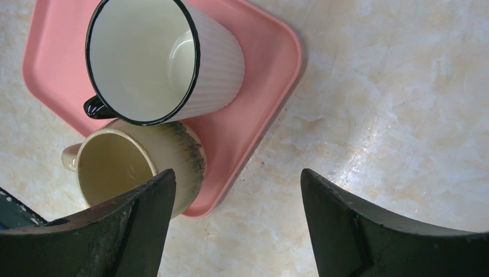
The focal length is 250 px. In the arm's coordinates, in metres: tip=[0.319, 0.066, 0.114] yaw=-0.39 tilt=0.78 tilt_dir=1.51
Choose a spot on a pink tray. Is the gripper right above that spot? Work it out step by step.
Pink tray: pixel (271, 75)
Spot straight below the gripper: (271, 147)
Error right in the picture ≈ -0.001 m
Error up in the picture ≈ 0.068 m
Picture right, in the arm's axes = (cos(yaw), sin(yaw)) = (cos(-0.39), sin(-0.39)) = (0.925, -0.380)
Picture up, in the arm's axes = (-sin(yaw), cos(yaw)) = (0.380, 0.925)
Move = error right × picture right + error up × picture up = -0.001 × (0.925, -0.380) + 0.068 × (0.380, 0.925) = (0.025, 0.063) m
Goal = tip + move = (0.319, 0.066) + (0.025, 0.063) = (0.344, 0.129) m
Distance to move = √(0.025² + 0.063²) = 0.068 m
Lined up (within 0.02 m)? 0.068 ≥ 0.02, so no
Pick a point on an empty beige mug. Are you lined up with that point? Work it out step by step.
Empty beige mug: pixel (173, 144)
Spot straight below the gripper: (271, 147)
Error right in the picture ≈ -0.066 m
Error up in the picture ≈ 0.010 m
Picture right, in the arm's axes = (cos(yaw), sin(yaw)) = (cos(-0.39), sin(-0.39)) = (0.925, -0.380)
Picture up, in the arm's axes = (-sin(yaw), cos(yaw)) = (0.380, 0.925)
Move = error right × picture right + error up × picture up = -0.066 × (0.925, -0.380) + 0.010 × (0.380, 0.925) = (-0.057, 0.034) m
Goal = tip + move = (0.319, 0.066) + (-0.057, 0.034) = (0.262, 0.100) m
Distance to move = √((-0.057)² + 0.034²) = 0.066 m
Lined up (within 0.02 m)? 0.066 ≥ 0.02, so no
